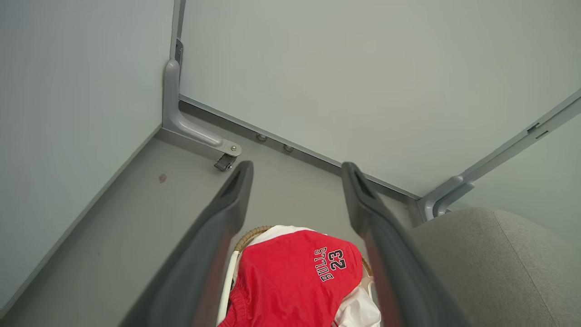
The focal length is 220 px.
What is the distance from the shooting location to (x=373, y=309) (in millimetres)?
389

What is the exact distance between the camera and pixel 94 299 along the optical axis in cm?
35.4

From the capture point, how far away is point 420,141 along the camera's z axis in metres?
0.669

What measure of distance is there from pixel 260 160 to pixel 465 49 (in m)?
0.600

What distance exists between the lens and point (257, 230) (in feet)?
1.314

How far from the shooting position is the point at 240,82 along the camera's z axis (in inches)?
23.41

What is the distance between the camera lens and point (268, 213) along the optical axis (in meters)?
0.608

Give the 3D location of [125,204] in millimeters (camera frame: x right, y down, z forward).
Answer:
(-361, 107, 470)

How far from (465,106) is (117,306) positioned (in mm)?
883

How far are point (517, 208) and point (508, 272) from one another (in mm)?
656

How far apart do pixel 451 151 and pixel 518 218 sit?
0.832 ft

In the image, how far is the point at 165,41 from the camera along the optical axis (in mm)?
403

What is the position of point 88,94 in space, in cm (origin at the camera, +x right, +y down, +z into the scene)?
(-26.2, -7.9, 27.4)

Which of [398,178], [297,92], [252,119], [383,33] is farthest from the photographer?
[398,178]

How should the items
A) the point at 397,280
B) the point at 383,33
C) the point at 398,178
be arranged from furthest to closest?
the point at 398,178
the point at 383,33
the point at 397,280

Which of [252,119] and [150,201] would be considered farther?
[252,119]

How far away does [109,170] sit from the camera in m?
0.396

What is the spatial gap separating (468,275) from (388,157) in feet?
1.240

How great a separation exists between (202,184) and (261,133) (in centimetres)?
23.9

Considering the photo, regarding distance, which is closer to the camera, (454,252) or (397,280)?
(397,280)

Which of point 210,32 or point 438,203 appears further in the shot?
point 438,203

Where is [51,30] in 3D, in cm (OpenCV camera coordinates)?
(-22.7, -11.9, 19.3)

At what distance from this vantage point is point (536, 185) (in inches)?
29.09
